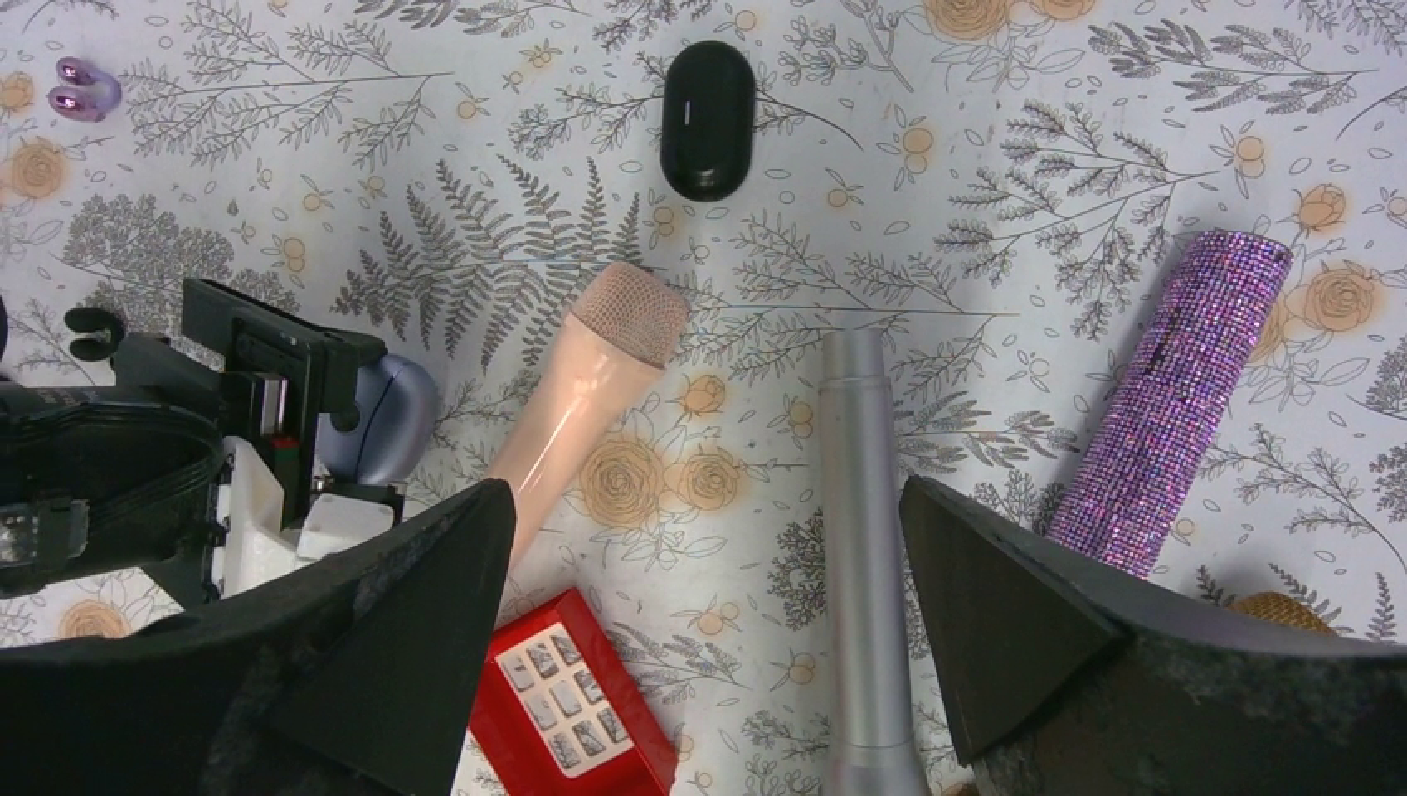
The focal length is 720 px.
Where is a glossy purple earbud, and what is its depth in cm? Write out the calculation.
Pixel: (85, 98)
Opposite edges: (71, 117), (95, 68)
Size in the image = √((95 - 71)² + (117 - 68)²) = 55 px
True size ≈ 2.7 cm
Depth = focal length × true size / size in the image = 720 × 2.7 / 55 = 35.3 cm
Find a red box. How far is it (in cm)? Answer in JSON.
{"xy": [593, 750], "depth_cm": 34.2}
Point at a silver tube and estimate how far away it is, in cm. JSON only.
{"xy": [866, 609], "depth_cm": 29.2}
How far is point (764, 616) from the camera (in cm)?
33.3
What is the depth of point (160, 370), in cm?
22.6
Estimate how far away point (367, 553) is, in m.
0.101
